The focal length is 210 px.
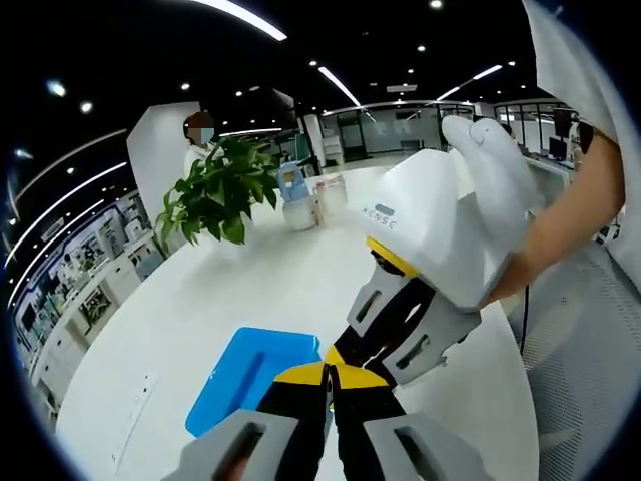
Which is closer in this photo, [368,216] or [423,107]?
[368,216]

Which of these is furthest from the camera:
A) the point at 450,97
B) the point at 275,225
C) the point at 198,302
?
the point at 450,97

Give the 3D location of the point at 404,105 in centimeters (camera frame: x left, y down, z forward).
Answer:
(-201.5, -409.1, 439.0)

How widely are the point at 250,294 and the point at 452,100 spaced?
6.398 metres

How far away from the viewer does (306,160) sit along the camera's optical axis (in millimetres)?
1729

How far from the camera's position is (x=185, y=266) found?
655mm

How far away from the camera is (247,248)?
0.630 meters

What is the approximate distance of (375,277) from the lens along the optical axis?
0.489ft

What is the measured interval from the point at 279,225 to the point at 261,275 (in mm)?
289

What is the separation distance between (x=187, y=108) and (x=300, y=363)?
13.203 feet

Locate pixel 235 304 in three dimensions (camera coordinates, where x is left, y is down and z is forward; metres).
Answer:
(0.197, 0.100, 0.403)

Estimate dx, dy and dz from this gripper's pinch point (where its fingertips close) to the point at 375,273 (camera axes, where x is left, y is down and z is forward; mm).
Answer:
(-29, -46, 35)

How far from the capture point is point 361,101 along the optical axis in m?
4.515

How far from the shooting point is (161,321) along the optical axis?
0.397 meters

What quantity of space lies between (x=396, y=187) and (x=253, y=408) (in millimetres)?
279

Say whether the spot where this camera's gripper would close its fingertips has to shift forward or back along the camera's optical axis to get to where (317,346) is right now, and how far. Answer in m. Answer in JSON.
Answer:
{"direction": "forward", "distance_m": 0.115}

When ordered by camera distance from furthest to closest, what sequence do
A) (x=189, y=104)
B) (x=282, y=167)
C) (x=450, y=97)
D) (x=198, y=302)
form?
(x=450, y=97) → (x=189, y=104) → (x=282, y=167) → (x=198, y=302)

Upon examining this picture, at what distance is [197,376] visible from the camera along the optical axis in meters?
0.255

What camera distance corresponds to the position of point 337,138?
5.236 meters

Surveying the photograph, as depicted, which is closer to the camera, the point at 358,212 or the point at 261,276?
the point at 358,212

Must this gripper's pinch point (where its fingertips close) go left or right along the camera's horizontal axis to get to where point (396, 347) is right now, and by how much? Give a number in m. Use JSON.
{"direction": "right", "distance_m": 0.039}

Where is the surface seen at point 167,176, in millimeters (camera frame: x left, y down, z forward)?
(2411, -1183, 2278)

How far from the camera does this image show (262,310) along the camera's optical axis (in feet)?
1.220

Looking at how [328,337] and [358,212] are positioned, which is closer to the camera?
[358,212]

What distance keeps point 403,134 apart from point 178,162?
17.452 feet

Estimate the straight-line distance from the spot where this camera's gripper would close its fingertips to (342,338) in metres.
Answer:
0.040

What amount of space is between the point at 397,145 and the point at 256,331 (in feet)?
19.824
